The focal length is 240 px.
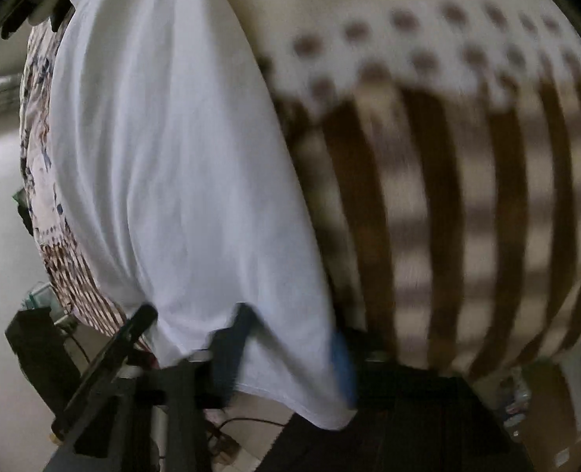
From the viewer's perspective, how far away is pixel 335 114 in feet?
0.230

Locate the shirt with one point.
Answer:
(179, 178)

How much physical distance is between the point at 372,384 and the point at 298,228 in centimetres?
6.3

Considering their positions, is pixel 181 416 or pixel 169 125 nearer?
pixel 181 416

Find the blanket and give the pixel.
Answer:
[465, 217]

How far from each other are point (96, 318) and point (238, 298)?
1.110 feet

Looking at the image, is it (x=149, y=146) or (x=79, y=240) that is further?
(x=79, y=240)

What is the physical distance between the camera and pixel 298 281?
97mm

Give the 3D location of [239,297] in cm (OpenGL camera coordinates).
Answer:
(-2.7, -3.2, -12.3)

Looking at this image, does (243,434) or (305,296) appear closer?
(305,296)

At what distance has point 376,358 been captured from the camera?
0.252 feet

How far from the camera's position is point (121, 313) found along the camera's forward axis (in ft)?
0.704

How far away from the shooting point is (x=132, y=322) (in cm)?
14.7

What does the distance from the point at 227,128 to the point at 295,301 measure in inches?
2.99

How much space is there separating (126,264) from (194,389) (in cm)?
13.4

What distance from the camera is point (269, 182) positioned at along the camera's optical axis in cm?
8.7

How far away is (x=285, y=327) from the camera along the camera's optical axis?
0.341ft

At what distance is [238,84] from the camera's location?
0.078 meters

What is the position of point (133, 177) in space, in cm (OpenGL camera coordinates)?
(-9.8, 3.8, -12.4)
